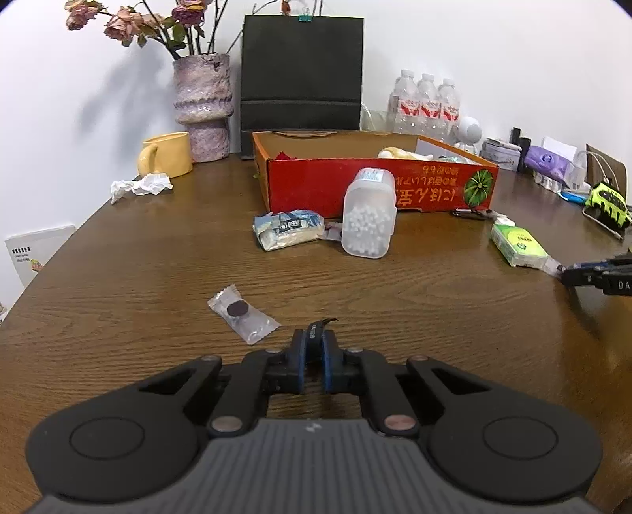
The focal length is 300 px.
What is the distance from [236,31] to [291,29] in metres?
0.157

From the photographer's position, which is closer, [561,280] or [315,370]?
[315,370]

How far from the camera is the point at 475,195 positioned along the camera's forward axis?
1.190 ft

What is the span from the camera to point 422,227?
32.1cm

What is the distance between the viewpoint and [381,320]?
19.7 centimetres

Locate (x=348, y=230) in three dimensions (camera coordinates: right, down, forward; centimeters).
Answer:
(3.0, -2.9, 25.0)

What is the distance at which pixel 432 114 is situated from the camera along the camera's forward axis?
2.081 ft

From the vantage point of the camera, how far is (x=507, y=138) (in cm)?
74.1

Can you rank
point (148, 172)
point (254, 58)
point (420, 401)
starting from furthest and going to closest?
point (254, 58) > point (148, 172) > point (420, 401)

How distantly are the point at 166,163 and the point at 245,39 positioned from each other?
298mm

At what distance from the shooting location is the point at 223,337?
180 millimetres

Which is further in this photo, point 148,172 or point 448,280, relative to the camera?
point 148,172

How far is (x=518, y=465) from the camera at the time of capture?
0.037 metres

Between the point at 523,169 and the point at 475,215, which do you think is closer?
the point at 475,215

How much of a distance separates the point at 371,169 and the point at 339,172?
0.035 metres

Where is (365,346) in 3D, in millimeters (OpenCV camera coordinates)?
(32, 50, 177)

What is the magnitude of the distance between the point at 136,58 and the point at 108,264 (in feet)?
2.018

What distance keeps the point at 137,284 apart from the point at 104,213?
9.16 inches

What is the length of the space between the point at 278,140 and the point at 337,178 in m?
0.225

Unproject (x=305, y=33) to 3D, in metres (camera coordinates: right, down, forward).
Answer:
(-0.018, -0.470, 0.466)

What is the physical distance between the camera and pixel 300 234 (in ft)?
0.904

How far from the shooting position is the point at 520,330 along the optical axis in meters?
0.182

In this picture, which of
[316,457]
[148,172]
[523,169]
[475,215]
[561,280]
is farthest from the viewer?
[523,169]
